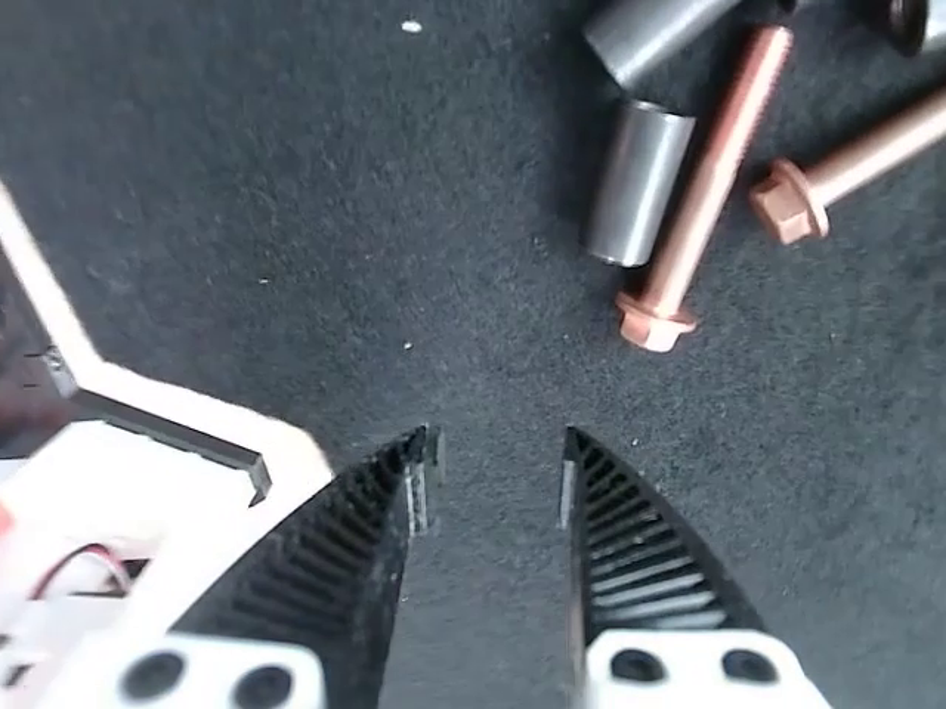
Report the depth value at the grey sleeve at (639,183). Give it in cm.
16.7 cm
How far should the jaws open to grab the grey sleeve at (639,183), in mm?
18 mm
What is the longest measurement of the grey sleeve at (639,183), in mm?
40 mm
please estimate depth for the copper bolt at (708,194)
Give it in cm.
17.3 cm
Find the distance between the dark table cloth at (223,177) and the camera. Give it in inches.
7.1 in
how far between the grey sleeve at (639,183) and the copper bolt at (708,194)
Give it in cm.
2.0 cm
